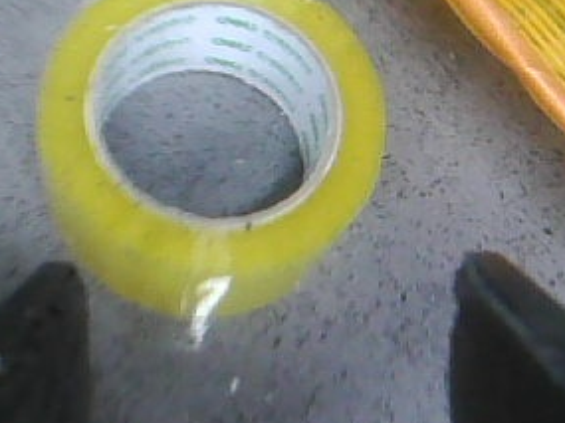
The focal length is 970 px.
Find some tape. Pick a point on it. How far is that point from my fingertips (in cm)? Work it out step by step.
Where the fingertips would meet: pixel (265, 374), depth ≈ 11.6 cm
Tape: pixel (234, 20), depth ≈ 33.3 cm
Ahead = object depth - fingertip depth = 33.3 - 11.6 = 21.7 cm
Right of the fingertips ≈ -1.1 cm
Down from the fingertips ≈ -5.9 cm
Total distance = √(ahead² + right² + down²) = √(21.7² + (-1.1)² + (-5.9)²) = 22.5 cm
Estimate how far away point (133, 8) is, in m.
0.324
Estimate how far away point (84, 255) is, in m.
0.313
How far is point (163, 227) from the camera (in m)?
0.288
